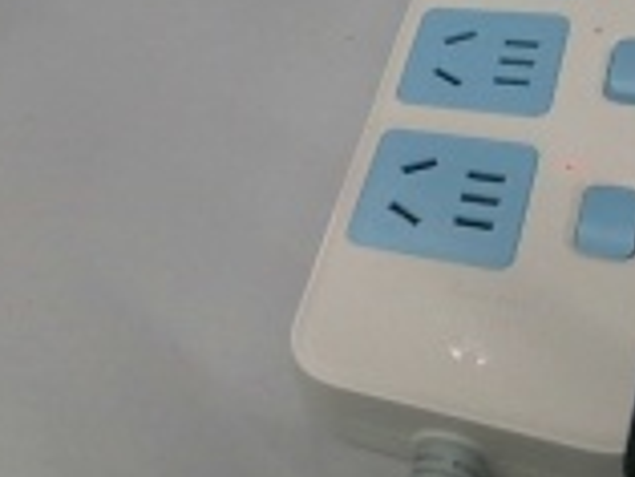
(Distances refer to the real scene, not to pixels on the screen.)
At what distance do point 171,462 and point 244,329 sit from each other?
0.125 ft

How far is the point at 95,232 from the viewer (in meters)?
0.24

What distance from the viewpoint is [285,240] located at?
235 mm

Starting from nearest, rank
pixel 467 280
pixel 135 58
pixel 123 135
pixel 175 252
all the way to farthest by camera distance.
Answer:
pixel 467 280 < pixel 175 252 < pixel 123 135 < pixel 135 58

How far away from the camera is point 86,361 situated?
0.22 metres

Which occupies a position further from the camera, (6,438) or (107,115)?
(107,115)

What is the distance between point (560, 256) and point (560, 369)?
0.082 feet

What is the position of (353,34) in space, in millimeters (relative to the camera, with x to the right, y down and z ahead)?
(10, -62, 277)

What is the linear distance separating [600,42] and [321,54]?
8.3 centimetres

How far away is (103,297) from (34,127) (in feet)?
0.25

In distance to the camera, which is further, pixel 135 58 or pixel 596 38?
pixel 135 58

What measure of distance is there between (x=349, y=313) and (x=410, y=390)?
2.0 cm

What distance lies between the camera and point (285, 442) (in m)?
0.20

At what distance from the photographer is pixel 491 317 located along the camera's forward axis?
0.18m

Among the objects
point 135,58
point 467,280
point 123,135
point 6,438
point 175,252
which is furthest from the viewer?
point 135,58

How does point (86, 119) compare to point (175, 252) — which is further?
point (86, 119)

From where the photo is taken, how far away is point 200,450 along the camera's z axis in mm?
203

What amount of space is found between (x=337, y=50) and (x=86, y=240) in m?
0.10

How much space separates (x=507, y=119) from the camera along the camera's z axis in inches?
8.34

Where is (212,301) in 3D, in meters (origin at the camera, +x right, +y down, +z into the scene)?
(-0.028, 0.016, 0.227)

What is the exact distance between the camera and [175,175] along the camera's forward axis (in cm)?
25.3

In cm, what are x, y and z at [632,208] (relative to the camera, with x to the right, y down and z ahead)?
(6.1, -0.6, 19.4)

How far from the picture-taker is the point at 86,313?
9.01 inches
